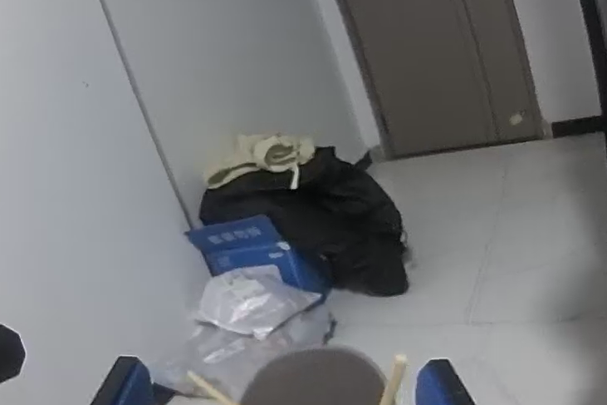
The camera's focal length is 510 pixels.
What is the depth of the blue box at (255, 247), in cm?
148.8
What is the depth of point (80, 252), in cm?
117.9
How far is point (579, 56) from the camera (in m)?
1.99
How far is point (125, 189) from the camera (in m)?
1.32
